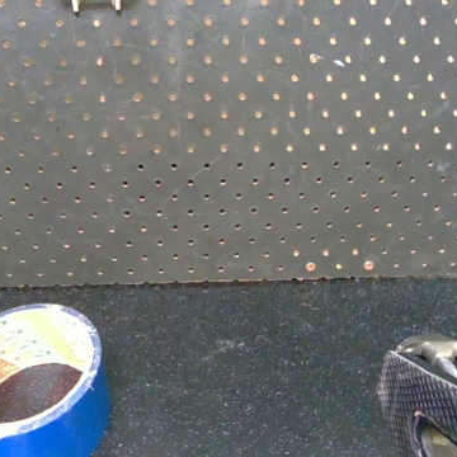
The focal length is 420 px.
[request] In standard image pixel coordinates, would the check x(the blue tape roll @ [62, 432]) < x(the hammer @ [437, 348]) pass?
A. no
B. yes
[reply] B. yes
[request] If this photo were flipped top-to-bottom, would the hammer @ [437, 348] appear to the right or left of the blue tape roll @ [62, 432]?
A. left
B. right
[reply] B. right
